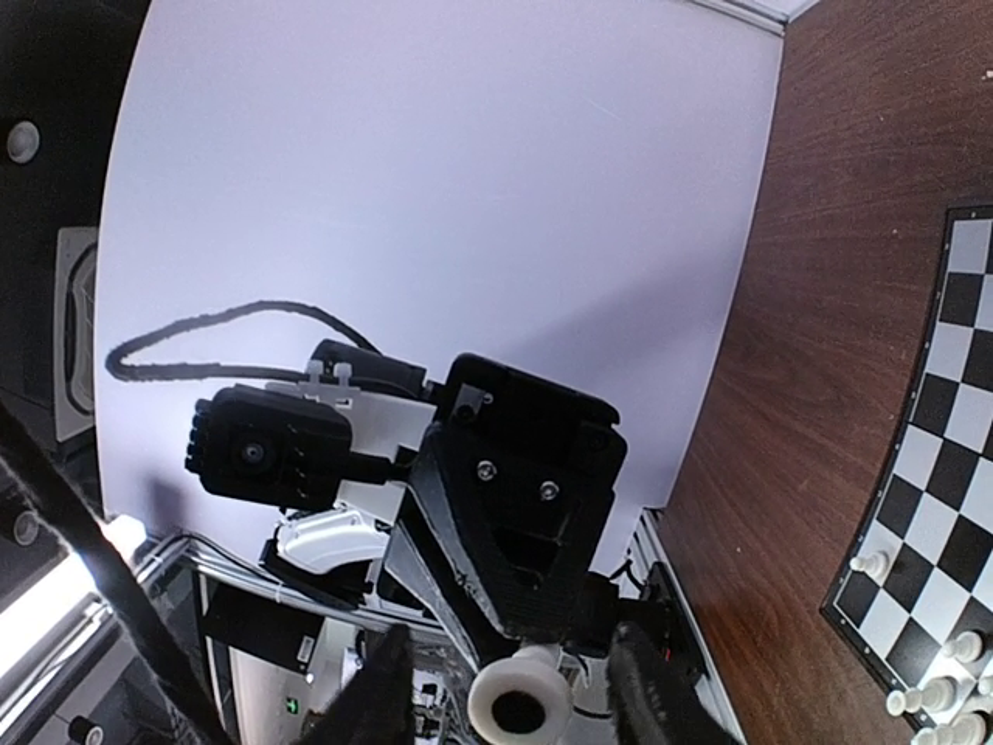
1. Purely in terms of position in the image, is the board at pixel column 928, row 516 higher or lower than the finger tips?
The board at pixel column 928, row 516 is higher in the image.
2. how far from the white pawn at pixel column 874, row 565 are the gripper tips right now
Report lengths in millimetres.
It measures 274 millimetres.
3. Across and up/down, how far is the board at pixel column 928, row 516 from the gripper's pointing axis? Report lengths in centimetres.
In the end effector's frame, pointing the fingers straight at the board at pixel column 928, row 516 calls for a shift of 23.4 centimetres right and 7.7 centimetres down.
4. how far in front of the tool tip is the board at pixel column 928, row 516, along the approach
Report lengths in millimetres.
Still 106 millimetres.
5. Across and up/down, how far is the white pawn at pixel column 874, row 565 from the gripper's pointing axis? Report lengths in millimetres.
Move the gripper 218 millimetres right and 119 millimetres down.
